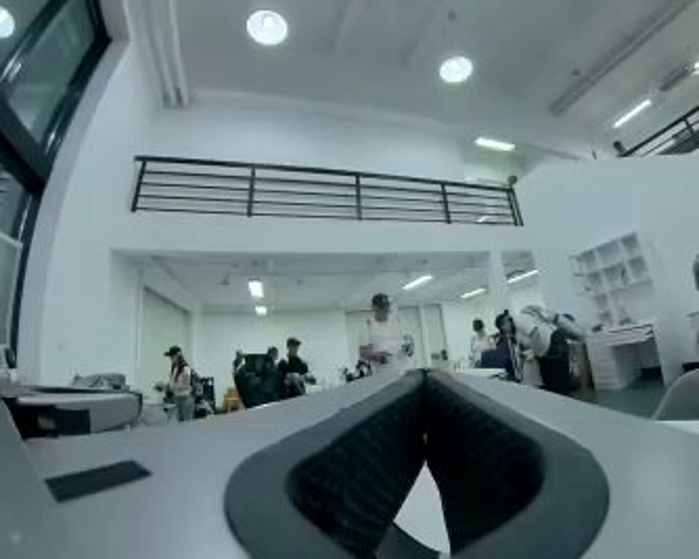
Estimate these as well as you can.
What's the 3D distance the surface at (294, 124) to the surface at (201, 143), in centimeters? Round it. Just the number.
144

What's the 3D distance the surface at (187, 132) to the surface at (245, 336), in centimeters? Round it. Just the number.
501

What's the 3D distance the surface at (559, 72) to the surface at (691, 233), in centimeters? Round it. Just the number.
481

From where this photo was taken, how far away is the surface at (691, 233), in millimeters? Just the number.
2234

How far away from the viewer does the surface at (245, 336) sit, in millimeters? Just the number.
7963

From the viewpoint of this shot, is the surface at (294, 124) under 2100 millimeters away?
Nope.

